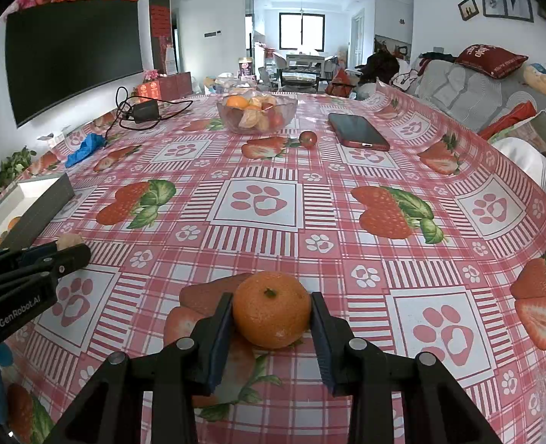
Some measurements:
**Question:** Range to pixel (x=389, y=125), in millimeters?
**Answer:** 405

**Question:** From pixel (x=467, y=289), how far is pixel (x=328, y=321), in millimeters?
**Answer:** 126

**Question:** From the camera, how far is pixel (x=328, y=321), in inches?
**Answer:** 3.4

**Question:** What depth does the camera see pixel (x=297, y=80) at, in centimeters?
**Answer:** 86.7

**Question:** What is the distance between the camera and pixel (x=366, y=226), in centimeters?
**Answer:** 17.7

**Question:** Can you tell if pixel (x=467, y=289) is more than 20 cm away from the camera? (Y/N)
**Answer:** N

